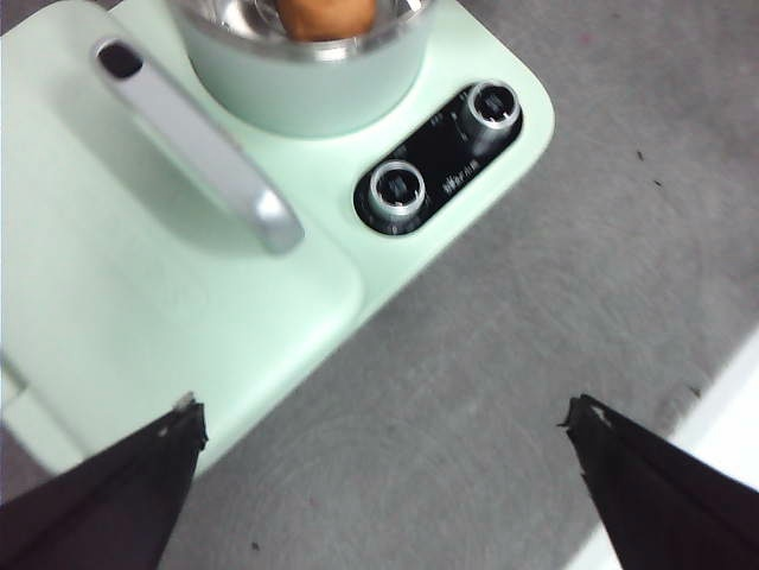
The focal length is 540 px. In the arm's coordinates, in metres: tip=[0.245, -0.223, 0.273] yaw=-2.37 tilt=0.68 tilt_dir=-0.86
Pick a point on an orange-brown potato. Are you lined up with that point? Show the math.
Orange-brown potato: pixel (310, 20)
Going straight down, the gripper lands at: (371, 448)
Gap right in the image ≈ -0.036 m
Gap up in the image ≈ 0.215 m
Image right, in the arm's axes = (cos(yaw), sin(yaw)) = (cos(-2.37), sin(-2.37)) = (-0.717, -0.697)
Image up, in the arm's axes = (-sin(yaw), cos(yaw)) = (0.697, -0.717)
Move = gap right × image right + gap up × image up = -0.036 × (-0.717, -0.697) + 0.215 × (0.697, -0.717) = (0.176, -0.129) m
New position = tip + move = (0.245, -0.223) + (0.176, -0.129) = (0.421, -0.352) m
Distance to move = √(0.176² + (-0.129)²) = 0.218 m
Lined up (within 0.02 m)? 0.218 ≥ 0.02, so no
